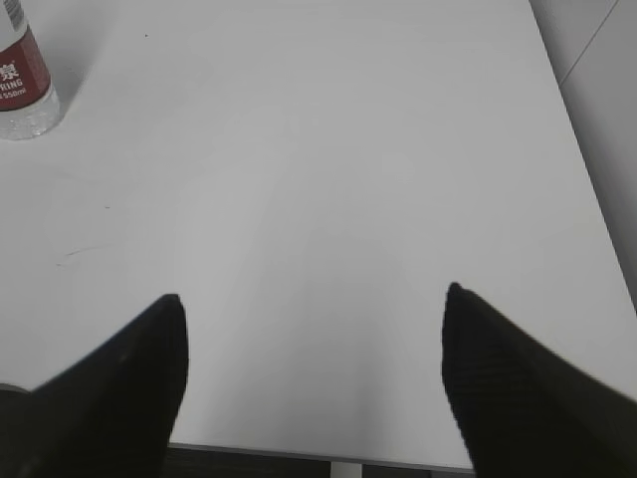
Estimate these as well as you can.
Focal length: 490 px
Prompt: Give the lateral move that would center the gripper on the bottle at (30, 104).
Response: left by 225 mm

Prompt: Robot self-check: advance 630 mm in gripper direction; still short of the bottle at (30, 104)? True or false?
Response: false

